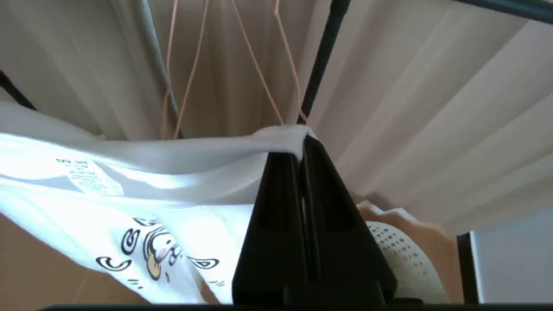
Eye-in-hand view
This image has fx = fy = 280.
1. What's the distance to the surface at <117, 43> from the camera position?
Roughly 80.2 cm.
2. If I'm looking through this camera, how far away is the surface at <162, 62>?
Roughly 77.8 cm.
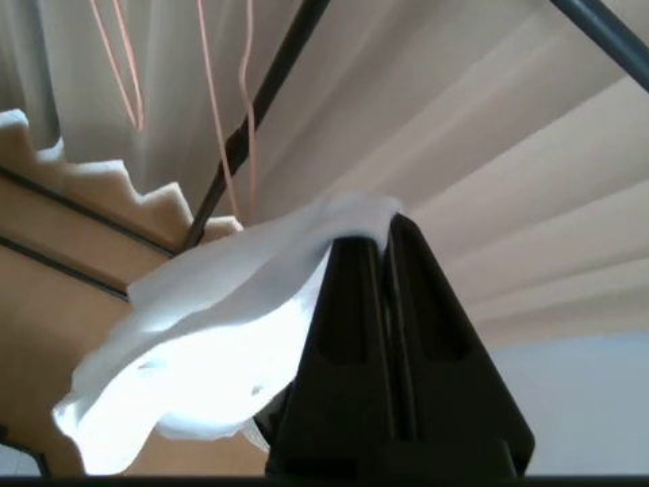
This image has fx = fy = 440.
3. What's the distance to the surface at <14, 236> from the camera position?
Roughly 116.5 cm.
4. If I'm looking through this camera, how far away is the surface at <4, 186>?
Roughly 119.3 cm.
